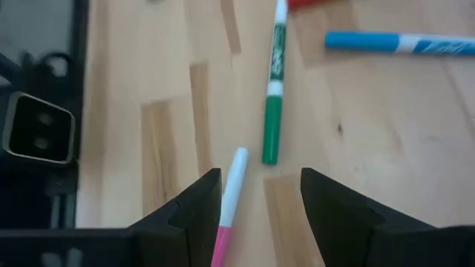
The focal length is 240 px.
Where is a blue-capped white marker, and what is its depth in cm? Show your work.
Pixel: (365, 41)
Edge pixels: (399, 52), (400, 33)
Size in the image = √((400 − 399)² + (52 − 33)²) = 19 px
True size ≈ 1.2 cm
Depth = focal length × true size ÷ size in the image = 240 × 1.2 ÷ 19 = 15.2 cm
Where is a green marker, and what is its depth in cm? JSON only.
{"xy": [277, 59], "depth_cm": 17.3}
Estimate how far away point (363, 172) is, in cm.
14.9
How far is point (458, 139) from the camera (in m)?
0.145
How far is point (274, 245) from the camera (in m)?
0.147
